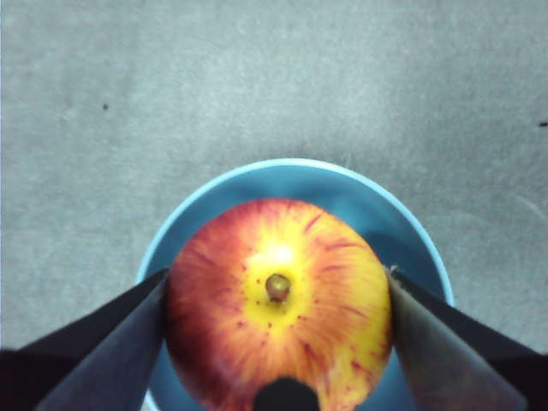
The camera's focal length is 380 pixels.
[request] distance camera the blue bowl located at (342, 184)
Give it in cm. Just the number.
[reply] 16.7
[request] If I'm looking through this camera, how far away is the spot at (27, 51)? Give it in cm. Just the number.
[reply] 25.2
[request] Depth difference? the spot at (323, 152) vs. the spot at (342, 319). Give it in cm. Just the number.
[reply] 11.7
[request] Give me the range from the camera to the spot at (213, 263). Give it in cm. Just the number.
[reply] 10.8
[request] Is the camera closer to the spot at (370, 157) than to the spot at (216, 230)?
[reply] Nope
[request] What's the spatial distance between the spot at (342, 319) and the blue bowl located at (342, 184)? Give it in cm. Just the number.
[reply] 7.7
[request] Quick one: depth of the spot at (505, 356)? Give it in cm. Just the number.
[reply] 7.9
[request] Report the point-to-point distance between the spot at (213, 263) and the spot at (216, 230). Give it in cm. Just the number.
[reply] 1.1
